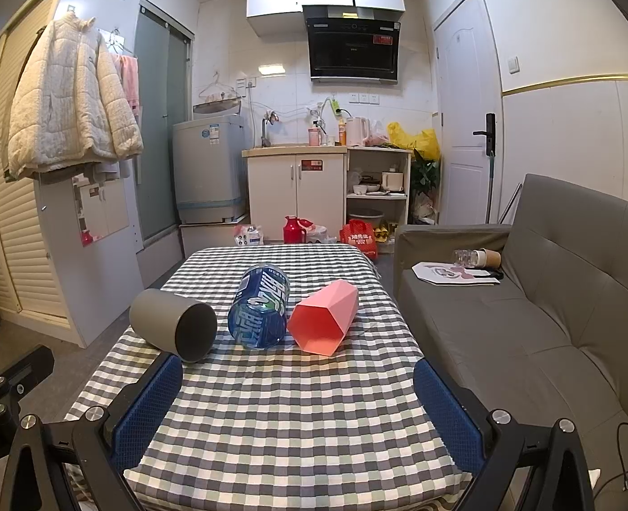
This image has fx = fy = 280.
how far is the surface at column 250, row 140 from the surface at column 96, row 117 in real life
Answer in meters. 1.51 metres
Give me the direct distance from the surface at column 239, row 177 to the surface at column 303, row 47. Answer in meters. 1.33 metres
Measure the straight-line distance from the surface at column 349, row 59 to the surface at column 352, row 125. Answer in meters. 0.63 metres
